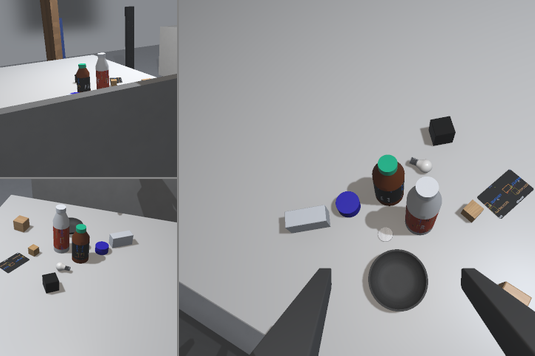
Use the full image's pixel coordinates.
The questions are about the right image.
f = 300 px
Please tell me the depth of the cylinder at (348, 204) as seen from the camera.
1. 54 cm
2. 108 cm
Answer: 1
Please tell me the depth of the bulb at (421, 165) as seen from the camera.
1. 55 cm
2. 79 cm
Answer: 1
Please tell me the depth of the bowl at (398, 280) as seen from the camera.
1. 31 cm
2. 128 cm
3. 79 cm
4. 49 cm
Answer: 4
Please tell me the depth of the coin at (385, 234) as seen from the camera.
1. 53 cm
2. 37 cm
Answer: 1
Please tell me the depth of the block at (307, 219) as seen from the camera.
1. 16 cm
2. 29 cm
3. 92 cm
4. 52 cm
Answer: 4
